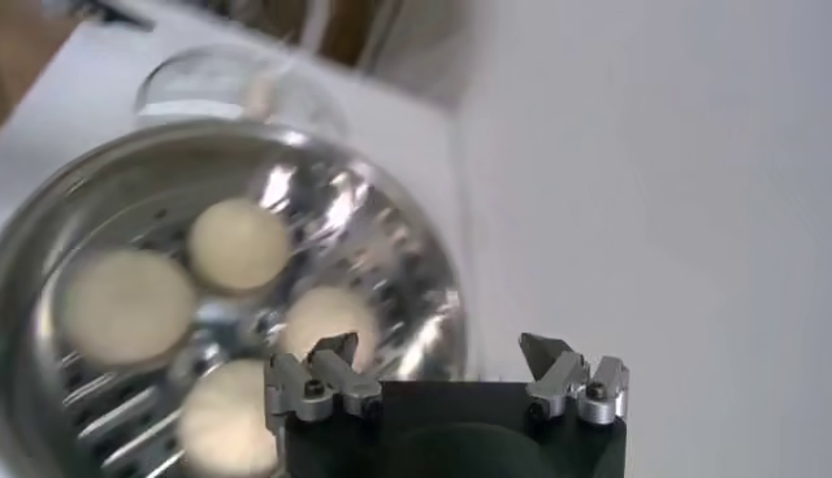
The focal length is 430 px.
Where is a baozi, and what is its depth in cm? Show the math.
Location: (237, 244)
Edge pixels: (194, 222), (280, 271)
Span in the image = √((280 - 194)² + (271 - 222)²) = 99 px
Actual span ≈ 7.5 cm
Distance = focal length · actual span / span in the image = 430 · 7.5 / 99 = 32.6 cm
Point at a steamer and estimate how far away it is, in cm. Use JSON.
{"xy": [391, 214], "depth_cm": 38.2}
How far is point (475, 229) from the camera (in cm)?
66.6
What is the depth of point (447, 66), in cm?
88.8
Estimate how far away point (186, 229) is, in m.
0.355
